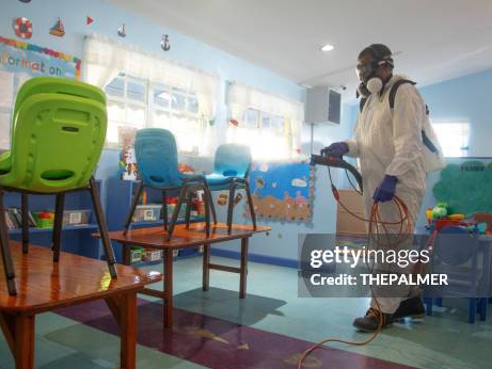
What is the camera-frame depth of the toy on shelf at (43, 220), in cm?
337.3
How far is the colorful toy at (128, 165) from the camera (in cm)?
427.0
